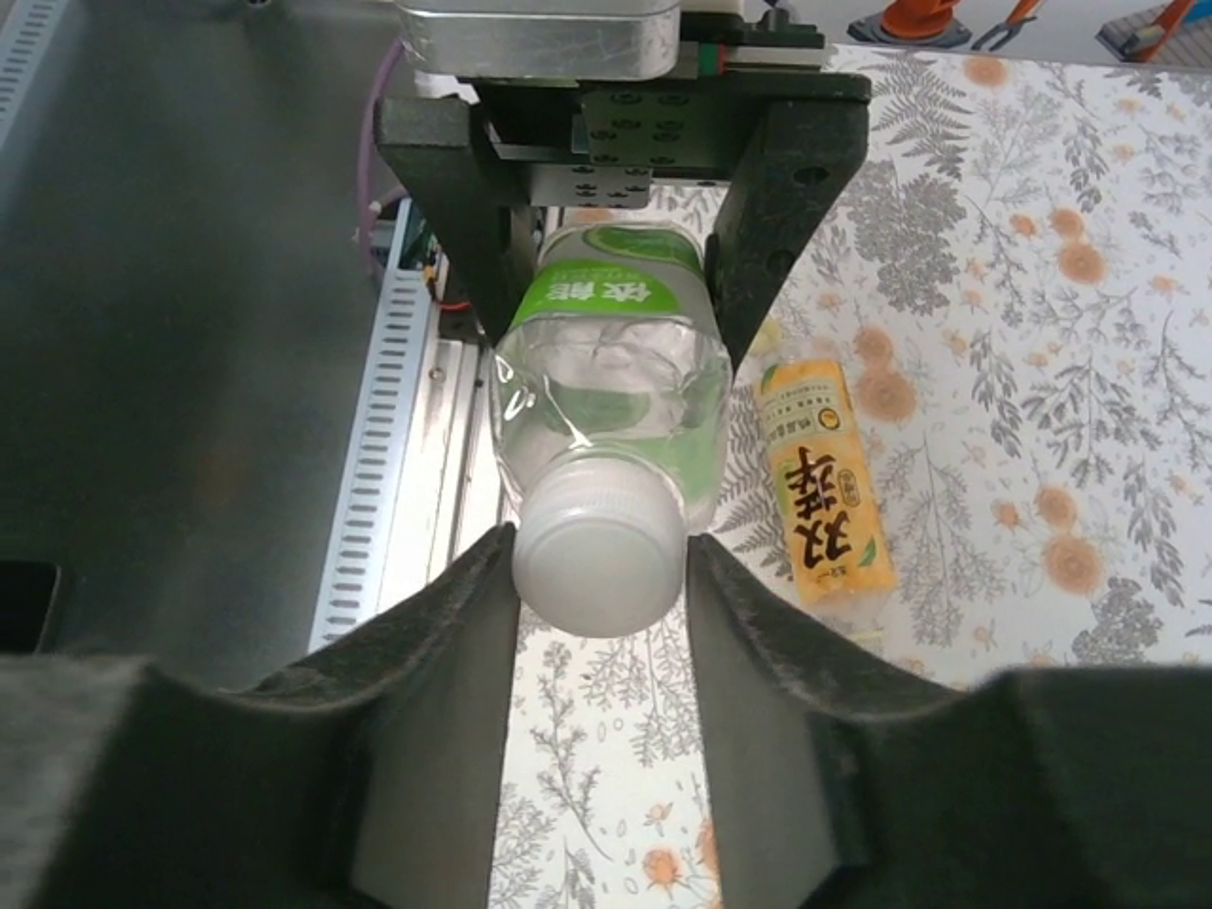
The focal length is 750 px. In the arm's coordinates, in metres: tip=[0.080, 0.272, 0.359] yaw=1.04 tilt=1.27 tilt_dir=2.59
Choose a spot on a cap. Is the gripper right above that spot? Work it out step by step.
Cap: pixel (599, 548)
Spot straight below the gripper: (601, 547)
Gap right in the image ≈ -0.001 m
Gap up in the image ≈ -0.005 m
Image right, in the arm's axes = (cos(yaw), sin(yaw)) = (cos(1.04), sin(1.04)) = (0.506, 0.862)
Image up, in the arm's axes = (-sin(yaw), cos(yaw)) = (-0.862, 0.506)
Move = gap right · image right + gap up · image up = -0.001 · (0.506, 0.862) + (-0.005) · (-0.862, 0.506) = (0.004, -0.003) m
Target = tip + move = (0.080, 0.272) + (0.004, -0.003) = (0.084, 0.269) m
Length of the move = √(0.004² + (-0.003)²) = 0.005 m
Lined up (within 0.02 m)? 0.005 < 0.02, so yes
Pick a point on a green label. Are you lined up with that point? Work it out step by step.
Green label: pixel (578, 285)
Spot straight below the gripper: (601, 547)
Gap right in the image ≈ -0.005 m
Gap up in the image ≈ 0.072 m
Image right, in the arm's axes = (cos(yaw), sin(yaw)) = (cos(1.04), sin(1.04)) = (0.506, 0.862)
Image up, in the arm's axes = (-sin(yaw), cos(yaw)) = (-0.862, 0.506)
Move = gap right · image right + gap up · image up = -0.005 · (0.506, 0.862) + 0.072 · (-0.862, 0.506) = (-0.065, 0.032) m
Target = tip + move = (0.080, 0.272) + (-0.065, 0.032) = (0.015, 0.304) m
Length of the move = √((-0.065)² + 0.032²) = 0.072 m
Lined up (within 0.02 m)? 0.072 ≥ 0.02, so no
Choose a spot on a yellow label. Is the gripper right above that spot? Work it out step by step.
Yellow label: pixel (822, 481)
Spot straight below the gripper: (601, 547)
Gap right in the image ≈ 0.151 m
Gap up in the image ≈ 0.124 m
Image right, in the arm's axes = (cos(yaw), sin(yaw)) = (cos(1.04), sin(1.04)) = (0.506, 0.862)
Image up, in the arm's axes = (-sin(yaw), cos(yaw)) = (-0.862, 0.506)
Move = gap right · image right + gap up · image up = 0.151 · (0.506, 0.862) + 0.124 · (-0.862, 0.506) = (-0.030, 0.193) m
Target = tip + move = (0.080, 0.272) + (-0.030, 0.193) = (0.050, 0.465) m
Length of the move = √((-0.030)² + 0.193²) = 0.195 m
Lined up (within 0.02 m)? 0.195 ≥ 0.02, so no
